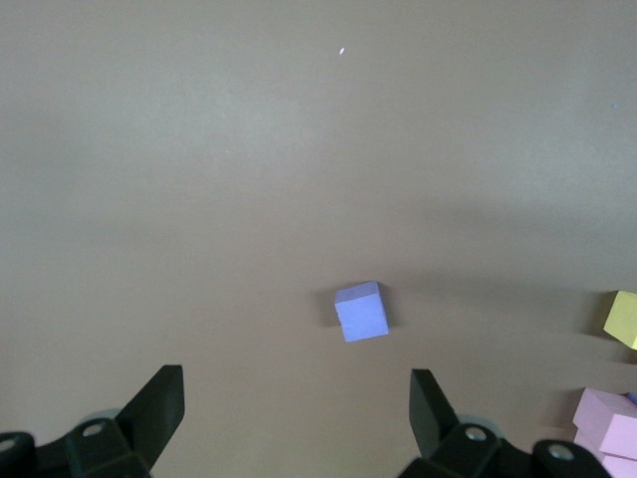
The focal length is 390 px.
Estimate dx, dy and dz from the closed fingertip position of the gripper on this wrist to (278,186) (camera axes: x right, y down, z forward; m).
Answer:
(-0.052, -0.143, 0.389)

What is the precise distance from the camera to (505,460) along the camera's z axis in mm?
100

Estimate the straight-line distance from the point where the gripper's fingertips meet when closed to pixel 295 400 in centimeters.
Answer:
49.7

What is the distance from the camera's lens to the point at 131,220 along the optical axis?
0.582 metres

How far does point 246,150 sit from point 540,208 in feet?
1.373

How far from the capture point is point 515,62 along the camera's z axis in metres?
0.496

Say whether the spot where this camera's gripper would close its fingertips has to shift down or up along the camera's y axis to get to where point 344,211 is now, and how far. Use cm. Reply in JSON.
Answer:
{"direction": "up", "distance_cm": 10.7}

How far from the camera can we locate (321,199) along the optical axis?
21.72 inches

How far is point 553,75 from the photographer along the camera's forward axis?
19.49 inches

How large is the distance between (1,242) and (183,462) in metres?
0.470

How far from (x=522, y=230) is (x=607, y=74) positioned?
221mm

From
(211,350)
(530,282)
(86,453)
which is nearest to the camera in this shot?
(86,453)

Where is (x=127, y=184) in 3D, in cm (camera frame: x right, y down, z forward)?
(-28.8, -8.7, 57.1)

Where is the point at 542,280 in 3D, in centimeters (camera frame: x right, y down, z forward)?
(31.7, 5.3, 54.9)

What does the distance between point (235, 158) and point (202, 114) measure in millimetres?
76

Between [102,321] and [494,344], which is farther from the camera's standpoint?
[102,321]

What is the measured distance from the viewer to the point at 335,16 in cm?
50.2

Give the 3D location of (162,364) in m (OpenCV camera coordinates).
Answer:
(-0.260, 0.199, 0.628)

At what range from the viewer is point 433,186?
0.535 metres

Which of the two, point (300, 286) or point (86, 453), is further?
point (300, 286)

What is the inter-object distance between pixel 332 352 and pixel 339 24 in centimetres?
46.6

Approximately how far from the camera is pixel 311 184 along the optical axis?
0.549m

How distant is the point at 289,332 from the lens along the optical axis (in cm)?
59.7

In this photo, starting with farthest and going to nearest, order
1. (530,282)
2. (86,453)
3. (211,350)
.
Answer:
(211,350) > (530,282) > (86,453)

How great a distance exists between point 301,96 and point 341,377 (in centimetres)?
42.5

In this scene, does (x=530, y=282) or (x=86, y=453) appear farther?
(x=530, y=282)

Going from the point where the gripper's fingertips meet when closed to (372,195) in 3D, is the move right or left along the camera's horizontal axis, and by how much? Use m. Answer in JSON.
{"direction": "right", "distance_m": 0.082}
